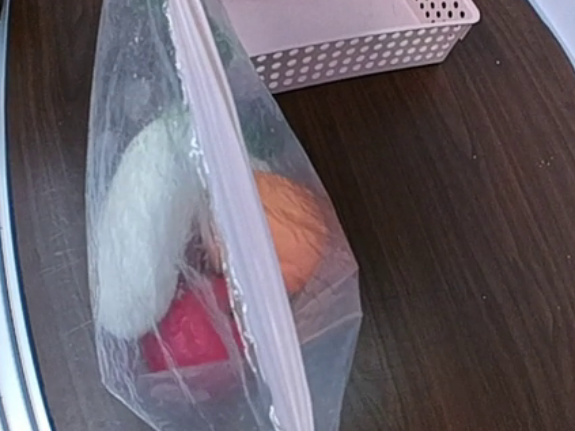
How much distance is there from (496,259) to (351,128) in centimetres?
19.3

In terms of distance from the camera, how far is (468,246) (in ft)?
1.376

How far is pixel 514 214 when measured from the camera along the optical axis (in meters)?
0.438

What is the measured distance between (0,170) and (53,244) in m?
0.104

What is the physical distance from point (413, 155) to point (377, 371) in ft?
0.700

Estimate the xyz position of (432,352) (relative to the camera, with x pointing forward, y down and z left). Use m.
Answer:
(0.380, 0.120, -0.128)

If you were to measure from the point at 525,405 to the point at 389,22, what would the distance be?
44.4cm

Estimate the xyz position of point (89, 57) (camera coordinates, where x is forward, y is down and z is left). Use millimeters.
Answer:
(452, -173, 216)

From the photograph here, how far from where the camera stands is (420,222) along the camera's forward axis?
422 mm

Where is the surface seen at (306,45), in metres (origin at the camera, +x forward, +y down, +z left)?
(0.383, -0.148, -0.015)

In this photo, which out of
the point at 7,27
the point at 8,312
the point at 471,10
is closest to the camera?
the point at 8,312

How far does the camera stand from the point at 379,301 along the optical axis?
392 mm

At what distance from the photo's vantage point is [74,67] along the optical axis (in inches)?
17.57

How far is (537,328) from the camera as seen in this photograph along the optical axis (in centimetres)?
39.8

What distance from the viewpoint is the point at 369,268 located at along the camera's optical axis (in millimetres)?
401

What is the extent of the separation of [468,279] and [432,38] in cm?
24.4

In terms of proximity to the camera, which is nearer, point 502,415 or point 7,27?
point 502,415

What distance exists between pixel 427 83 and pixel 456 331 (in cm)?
26.9

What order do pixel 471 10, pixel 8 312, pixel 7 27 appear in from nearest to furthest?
pixel 8 312 → pixel 471 10 → pixel 7 27

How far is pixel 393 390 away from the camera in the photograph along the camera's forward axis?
0.366 meters

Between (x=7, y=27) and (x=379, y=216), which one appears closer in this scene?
(x=379, y=216)

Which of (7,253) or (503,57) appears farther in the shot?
(503,57)

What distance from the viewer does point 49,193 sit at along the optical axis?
1.296 feet
